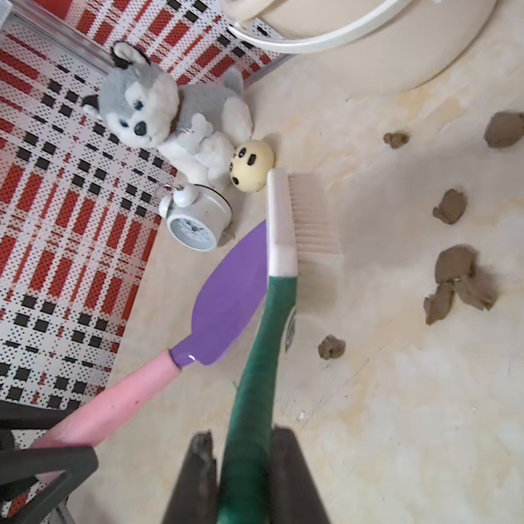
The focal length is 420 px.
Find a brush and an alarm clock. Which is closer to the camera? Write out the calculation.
Brush: pixel (304, 239), depth: about 16.4 cm
Alarm clock: pixel (195, 211), depth: about 54.6 cm
Depths: 16.4 < 54.6
Closer to the camera: brush
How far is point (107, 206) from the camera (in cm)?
84.1
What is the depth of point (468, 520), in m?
0.243
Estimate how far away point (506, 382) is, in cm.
25.4
